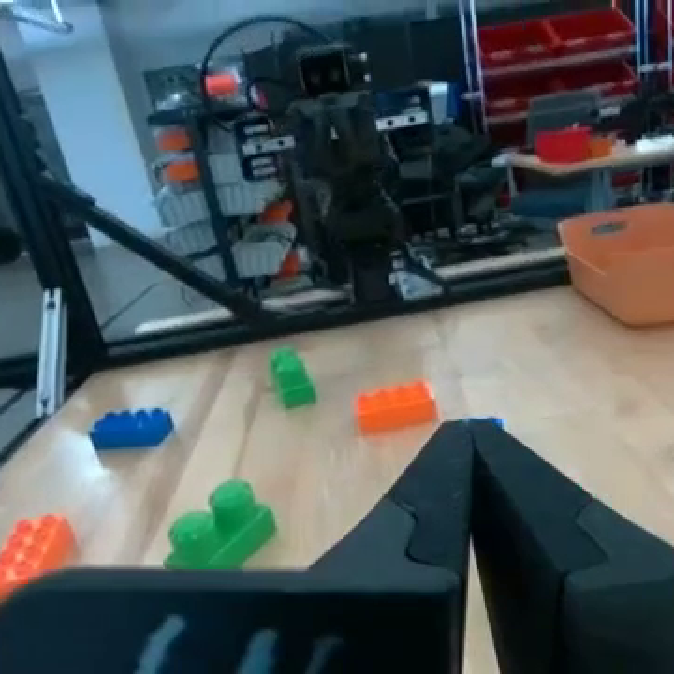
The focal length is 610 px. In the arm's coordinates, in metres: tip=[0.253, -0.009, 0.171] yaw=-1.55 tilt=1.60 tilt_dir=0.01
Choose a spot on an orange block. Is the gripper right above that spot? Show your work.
Orange block: at (38, 549)
Going straight down, the gripper lands: below the image
Gap right in the image ≈ -0.267 m
Gap up in the image ≈ 0.213 m
Image right, in the arm's axes = (cos(yaw), sin(yaw)) = (cos(-1.55), sin(-1.55)) = (0.021, -1.000)
Image up, in the arm's axes = (-sin(yaw), cos(yaw)) = (1.000, 0.021)
Move = gap right × image right + gap up × image up = -0.267 × (0.021, -1.000) + 0.213 × (1.000, 0.021) = (0.207, 0.271) m
Target = tip + move = (0.253, -0.009) + (0.207, 0.271) = (0.460, 0.262) m
Distance to move = √(0.207² + 0.271²) = 0.341 m
Lined up (within 0.02 m)? 0.341 ≥ 0.02, so no
